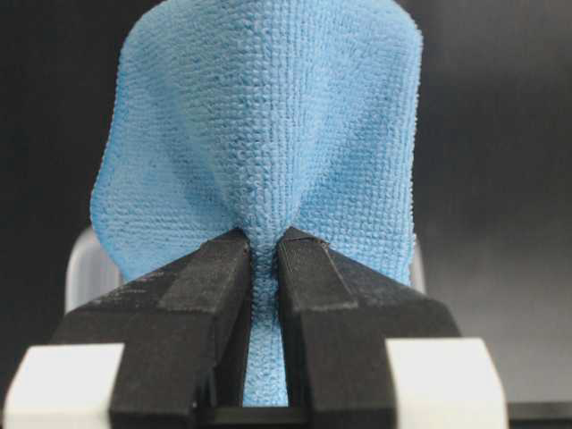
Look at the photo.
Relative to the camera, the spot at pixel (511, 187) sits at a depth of 393 mm.
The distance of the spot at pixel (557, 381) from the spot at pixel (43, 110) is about 429 mm.
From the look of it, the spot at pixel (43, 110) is 377 mm from the camera.
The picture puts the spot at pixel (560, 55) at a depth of 375 mm.
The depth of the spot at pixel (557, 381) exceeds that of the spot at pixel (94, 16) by 73 mm.
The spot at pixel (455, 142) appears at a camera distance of 385 mm.
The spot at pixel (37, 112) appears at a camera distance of 378 mm.
